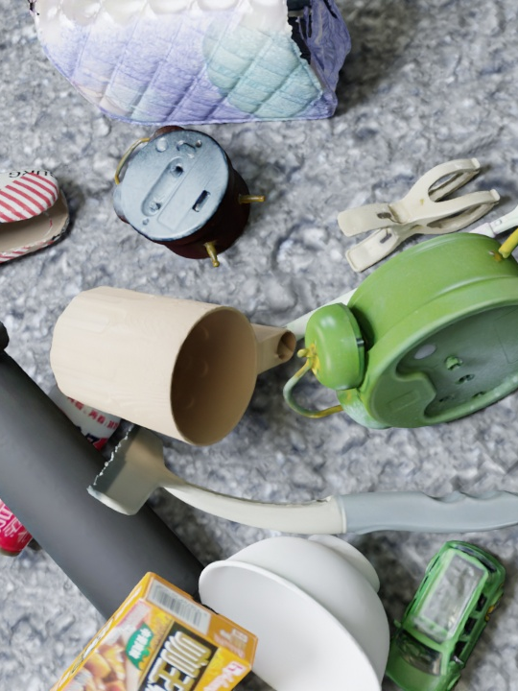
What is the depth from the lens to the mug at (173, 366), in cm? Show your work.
Opposite edges: (58, 316), (253, 392)
True span parallel to the image plane: about 13.3 cm
Apparent span = sqrt((253 - 58)^2 + (392 - 316)^2) = 209 px
Focal length: about 880 px
Distance = focal length * true span / apparent span = 880 * 13.3 / 209 = 56.0 cm
